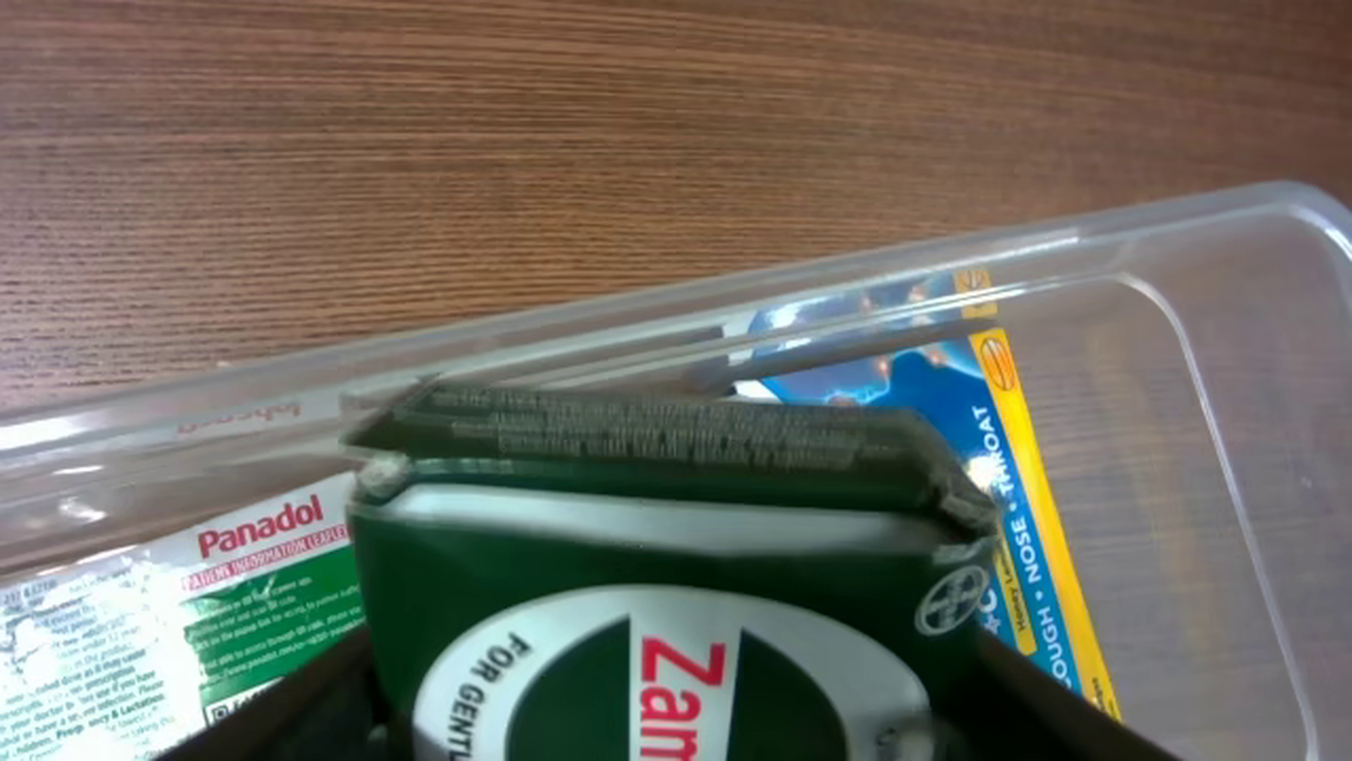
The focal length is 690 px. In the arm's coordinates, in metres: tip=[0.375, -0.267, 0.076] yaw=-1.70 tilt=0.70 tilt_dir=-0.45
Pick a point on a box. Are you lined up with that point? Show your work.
Box: pixel (1167, 303)
Where the gripper would land if it went straight down: (671, 625)
Gap right in the image ~ 0.202 m
Gap up in the image ~ 0.091 m
Image right, in the arm's axes = (cos(yaw), sin(yaw)) = (cos(-1.70), sin(-1.70)) = (-0.129, -0.992)
Image up, in the arm's axes = (-sin(yaw), cos(yaw)) = (0.992, -0.129)
Move = gap right * image right + gap up * image up = 0.202 * (-0.129, -0.992) + 0.091 * (0.992, -0.129) = (0.064, -0.212) m
Target = tip + move = (0.375, -0.267) + (0.064, -0.212) = (0.439, -0.479) m
Length of the move = sqrt(0.064**2 + (-0.212)**2) = 0.221 m
Lined up (within 0.02 m)? 0.221 >= 0.02, so no
